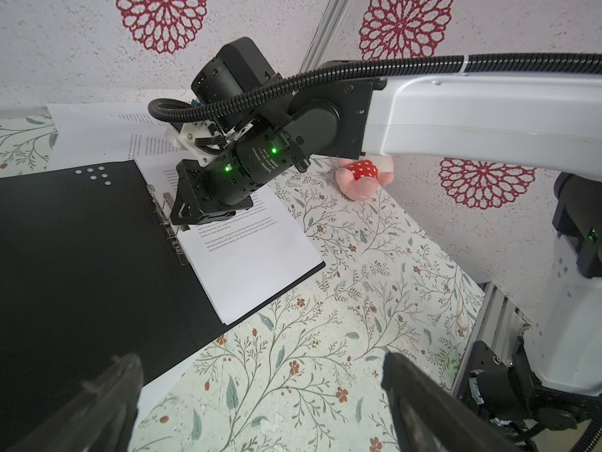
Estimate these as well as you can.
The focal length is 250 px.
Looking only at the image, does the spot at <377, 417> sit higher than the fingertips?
no
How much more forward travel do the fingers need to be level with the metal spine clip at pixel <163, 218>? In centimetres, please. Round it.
29 centimetres
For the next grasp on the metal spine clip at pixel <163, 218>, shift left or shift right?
left
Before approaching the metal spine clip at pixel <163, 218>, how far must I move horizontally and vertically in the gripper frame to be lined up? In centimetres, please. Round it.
left by 15 centimetres, then down by 8 centimetres
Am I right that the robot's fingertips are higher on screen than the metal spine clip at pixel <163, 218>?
no
